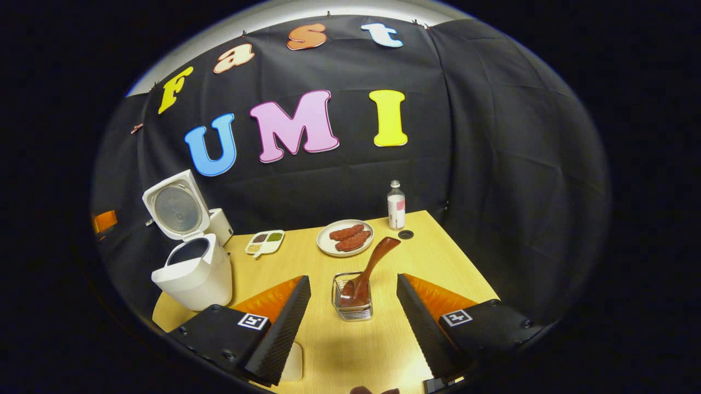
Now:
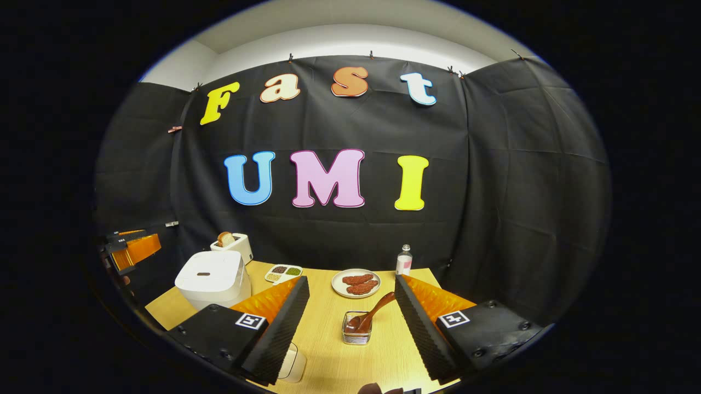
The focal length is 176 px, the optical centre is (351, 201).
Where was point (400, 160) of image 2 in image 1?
[372, 95]
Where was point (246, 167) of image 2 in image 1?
[207, 136]
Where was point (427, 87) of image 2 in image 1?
[391, 34]
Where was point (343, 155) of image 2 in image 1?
[307, 98]
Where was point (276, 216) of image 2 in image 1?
[246, 179]
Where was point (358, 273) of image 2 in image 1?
[347, 225]
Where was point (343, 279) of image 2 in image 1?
[330, 235]
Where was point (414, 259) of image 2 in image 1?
[408, 199]
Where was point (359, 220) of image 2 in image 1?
[337, 164]
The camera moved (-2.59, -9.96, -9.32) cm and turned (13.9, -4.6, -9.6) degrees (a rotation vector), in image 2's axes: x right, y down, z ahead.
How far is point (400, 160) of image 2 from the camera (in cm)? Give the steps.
Same point in image 1: (372, 95)
Lens distortion: too large to triangulate
Depth by eye ~ 79.6 cm
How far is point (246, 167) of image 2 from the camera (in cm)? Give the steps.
Same point in image 1: (207, 136)
Lens distortion: too large to triangulate
Depth by eye ~ 78.5 cm
